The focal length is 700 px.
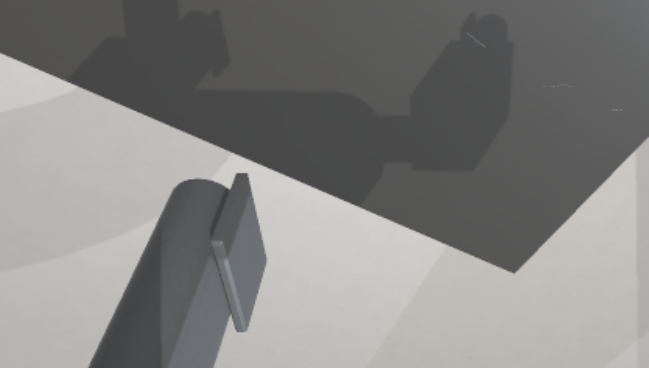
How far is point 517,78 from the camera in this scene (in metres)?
0.328

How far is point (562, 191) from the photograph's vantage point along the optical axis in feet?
1.213

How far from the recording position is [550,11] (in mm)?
302

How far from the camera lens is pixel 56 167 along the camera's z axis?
1.691 meters

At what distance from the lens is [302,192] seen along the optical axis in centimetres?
163.8

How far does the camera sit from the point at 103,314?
202.6 cm

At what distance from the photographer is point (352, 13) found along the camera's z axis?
320mm

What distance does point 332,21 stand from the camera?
32.4cm

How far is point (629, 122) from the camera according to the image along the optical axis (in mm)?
334
